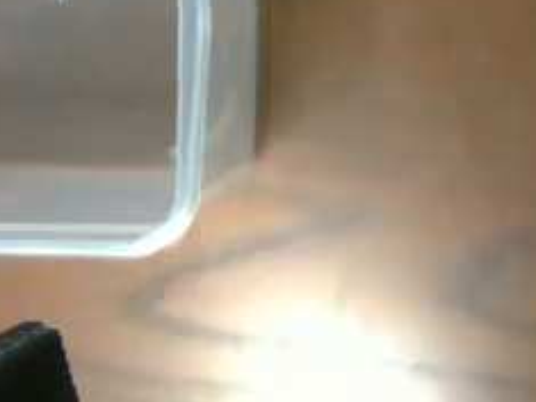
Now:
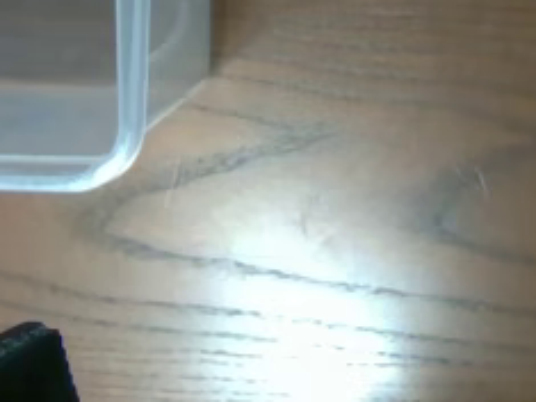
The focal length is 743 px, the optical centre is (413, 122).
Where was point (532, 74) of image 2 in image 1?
out of view
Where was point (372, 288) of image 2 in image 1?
[408, 365]
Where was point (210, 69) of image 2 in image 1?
[255, 154]
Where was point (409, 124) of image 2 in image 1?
[441, 202]
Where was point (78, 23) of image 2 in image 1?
[134, 112]
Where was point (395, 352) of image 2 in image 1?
out of view
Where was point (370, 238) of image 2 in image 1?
[405, 314]
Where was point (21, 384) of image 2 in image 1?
on the gripper
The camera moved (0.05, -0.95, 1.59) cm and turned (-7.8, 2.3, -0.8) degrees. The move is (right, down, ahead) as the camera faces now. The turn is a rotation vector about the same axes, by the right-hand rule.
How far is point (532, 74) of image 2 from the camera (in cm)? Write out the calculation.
Same point in image 1: out of view, so can't triangulate
Depth ≈ 28.3 cm
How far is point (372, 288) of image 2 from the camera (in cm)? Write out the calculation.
Same point in image 1: (408, 365)
Lens distortion: small
Without the rotation = (408, 365) rotated by (7.8, -2.3, 0.8) degrees = (376, 257)
Disparity in y = 257 − 288 = -31 px
Pixels from centre = 257 − 122 = 135 px
Depth = (focal length × move down − pixels from centre × move ahead) ÷ disparity = (743 × (-0.95) − 135 × 1.59) ÷ (-31) = (-705.85 − 214.65) ÷ (-31) = -920.5 ÷ (-31) = 29.7 cm
